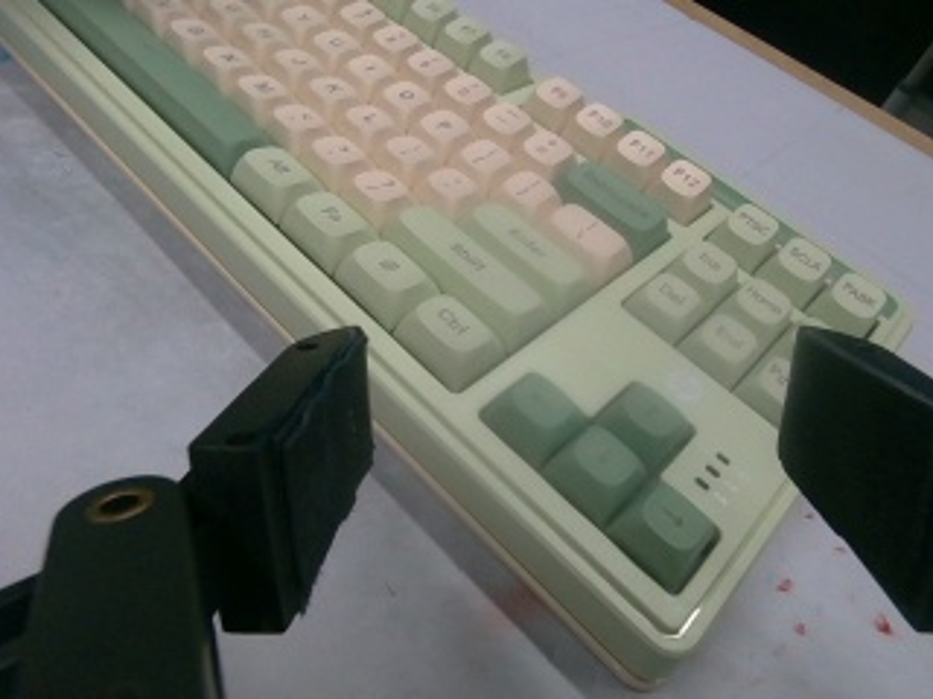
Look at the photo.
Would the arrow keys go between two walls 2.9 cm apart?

Yes

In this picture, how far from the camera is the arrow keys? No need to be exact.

14 cm

